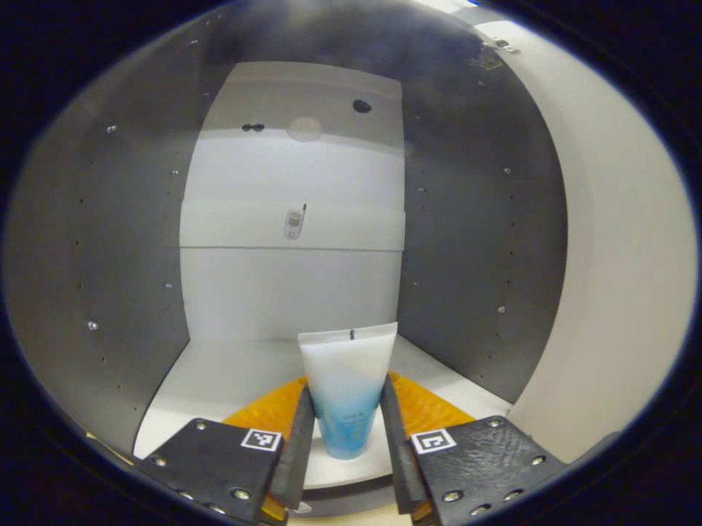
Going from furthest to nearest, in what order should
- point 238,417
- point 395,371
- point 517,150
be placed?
point 395,371 > point 517,150 > point 238,417

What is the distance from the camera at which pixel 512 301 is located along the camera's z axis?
19.0cm

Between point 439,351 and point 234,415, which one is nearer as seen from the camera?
point 234,415

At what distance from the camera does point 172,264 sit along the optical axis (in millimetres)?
251

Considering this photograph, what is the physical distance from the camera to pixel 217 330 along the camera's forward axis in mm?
306

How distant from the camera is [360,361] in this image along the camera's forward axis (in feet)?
0.350

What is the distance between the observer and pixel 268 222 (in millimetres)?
318

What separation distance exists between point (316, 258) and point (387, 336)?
0.811ft

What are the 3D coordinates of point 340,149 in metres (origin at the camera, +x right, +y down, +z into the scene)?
(-0.017, -0.216, 0.348)

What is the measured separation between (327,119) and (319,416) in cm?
45.3

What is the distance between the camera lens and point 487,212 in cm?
22.3

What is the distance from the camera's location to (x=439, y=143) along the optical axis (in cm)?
28.8

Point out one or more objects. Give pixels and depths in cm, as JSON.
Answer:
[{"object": "soft tube", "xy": [346, 365], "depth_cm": 10.5}, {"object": "white back panel", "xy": [292, 286], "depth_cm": 33.7}, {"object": "white shelf", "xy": [225, 372], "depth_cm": 23.0}]

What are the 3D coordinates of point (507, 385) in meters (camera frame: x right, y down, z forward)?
(0.167, 0.146, 0.173)

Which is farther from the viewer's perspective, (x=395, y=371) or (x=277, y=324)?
(x=277, y=324)

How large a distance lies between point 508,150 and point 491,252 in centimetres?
13.1

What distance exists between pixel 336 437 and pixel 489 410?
170mm

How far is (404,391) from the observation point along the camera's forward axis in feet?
0.358
